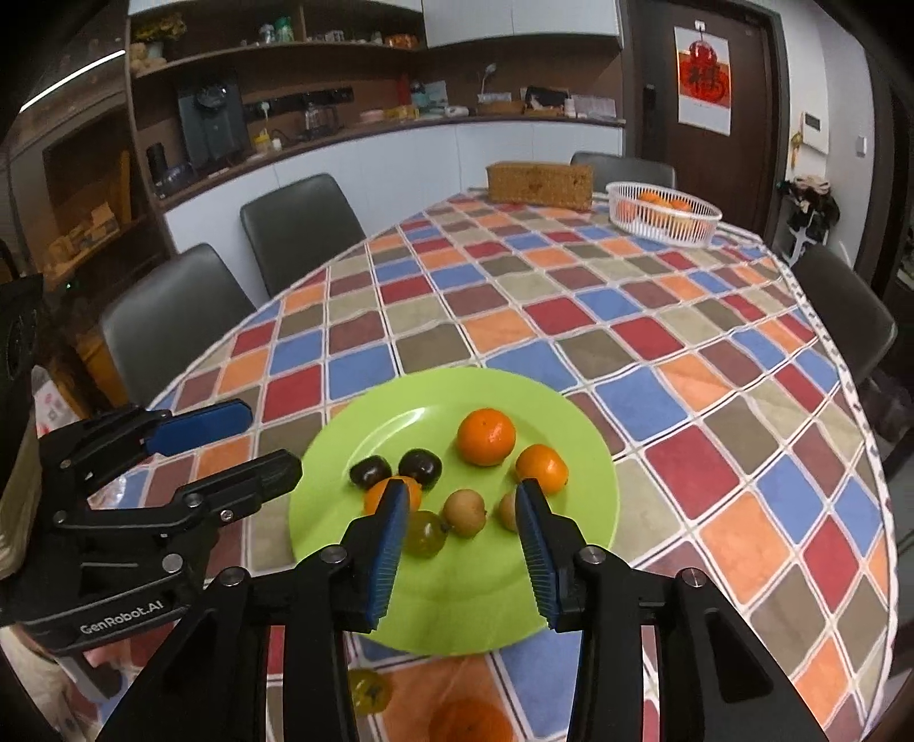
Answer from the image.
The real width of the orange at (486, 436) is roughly 3.8 centimeters.
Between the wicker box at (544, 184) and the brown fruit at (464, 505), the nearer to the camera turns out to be the brown fruit.
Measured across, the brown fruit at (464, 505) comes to 2.6 centimeters.
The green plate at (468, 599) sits 17.4 centimeters from the camera.
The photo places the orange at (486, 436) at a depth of 22.7 centimeters.
